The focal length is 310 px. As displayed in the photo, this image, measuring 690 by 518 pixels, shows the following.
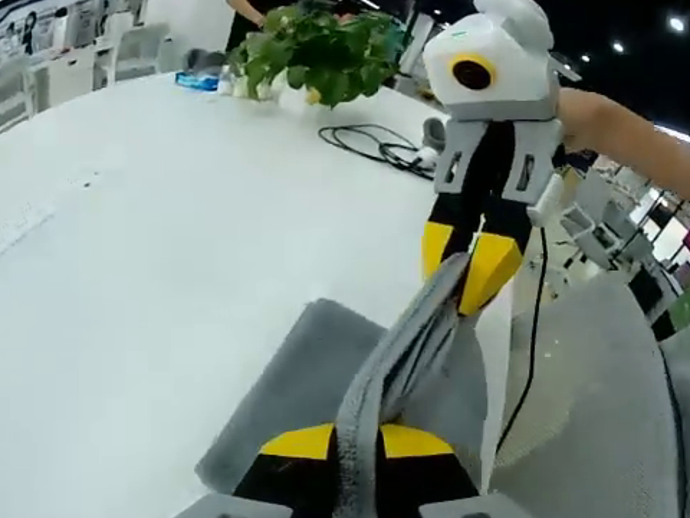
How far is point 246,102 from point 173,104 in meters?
0.191

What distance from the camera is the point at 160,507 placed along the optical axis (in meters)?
0.120

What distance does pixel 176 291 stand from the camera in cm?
25.1

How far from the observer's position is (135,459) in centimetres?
13.7

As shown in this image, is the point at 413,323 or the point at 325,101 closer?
the point at 413,323

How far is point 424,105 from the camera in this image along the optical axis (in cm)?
153.5

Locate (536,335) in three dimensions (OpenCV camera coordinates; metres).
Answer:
(0.248, 0.096, 0.329)

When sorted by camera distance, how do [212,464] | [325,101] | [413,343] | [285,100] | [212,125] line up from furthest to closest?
[285,100] → [325,101] → [212,125] → [212,464] → [413,343]

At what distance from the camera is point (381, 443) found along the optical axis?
86 mm

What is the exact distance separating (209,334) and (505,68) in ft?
0.925

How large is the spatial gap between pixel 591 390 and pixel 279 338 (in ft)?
1.011

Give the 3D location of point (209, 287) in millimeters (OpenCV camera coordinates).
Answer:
(-128, 24, 267)

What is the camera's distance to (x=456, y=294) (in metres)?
0.156

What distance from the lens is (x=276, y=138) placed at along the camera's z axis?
0.551 meters

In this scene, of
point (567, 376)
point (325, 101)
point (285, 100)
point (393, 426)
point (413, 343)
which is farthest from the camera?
point (285, 100)

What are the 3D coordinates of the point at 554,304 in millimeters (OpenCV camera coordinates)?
(292, 58, 351)

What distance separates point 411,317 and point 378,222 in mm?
314

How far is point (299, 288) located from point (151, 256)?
0.161 metres

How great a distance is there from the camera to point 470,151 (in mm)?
182

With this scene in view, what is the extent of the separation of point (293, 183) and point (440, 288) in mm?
350

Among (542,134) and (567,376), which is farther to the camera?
(567,376)

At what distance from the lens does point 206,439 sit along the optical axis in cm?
17.0
